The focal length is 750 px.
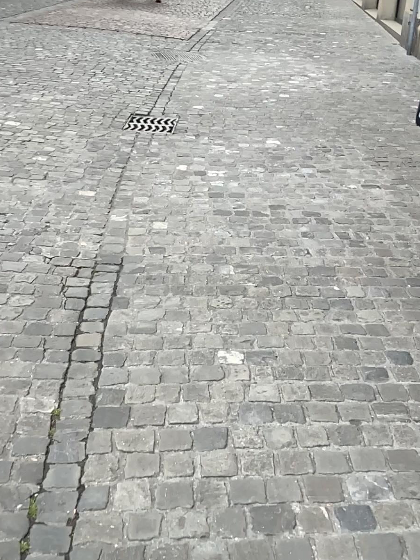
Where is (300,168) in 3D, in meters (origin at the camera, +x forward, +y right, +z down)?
(4.59, 0.56, -0.69)

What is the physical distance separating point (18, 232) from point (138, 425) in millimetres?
1621

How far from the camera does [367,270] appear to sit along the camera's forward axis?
3.25 metres

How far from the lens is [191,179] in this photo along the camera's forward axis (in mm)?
4361

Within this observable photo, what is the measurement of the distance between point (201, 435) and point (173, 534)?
1.27ft

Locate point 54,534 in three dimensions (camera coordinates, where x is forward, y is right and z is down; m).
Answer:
(1.81, -0.36, 0.59)

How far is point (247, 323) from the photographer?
2.79m

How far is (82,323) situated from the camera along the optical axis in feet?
9.03

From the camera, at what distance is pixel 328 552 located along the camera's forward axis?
1.77m

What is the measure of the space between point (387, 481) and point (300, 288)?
1191 mm

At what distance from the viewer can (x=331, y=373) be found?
2487 millimetres

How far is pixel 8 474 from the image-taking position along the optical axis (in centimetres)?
199

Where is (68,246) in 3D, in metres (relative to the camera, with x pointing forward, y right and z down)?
(3.41, -0.64, -0.15)

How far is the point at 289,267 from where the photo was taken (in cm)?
327

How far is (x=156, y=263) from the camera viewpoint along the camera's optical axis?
3.28 meters

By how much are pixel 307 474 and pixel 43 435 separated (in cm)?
73
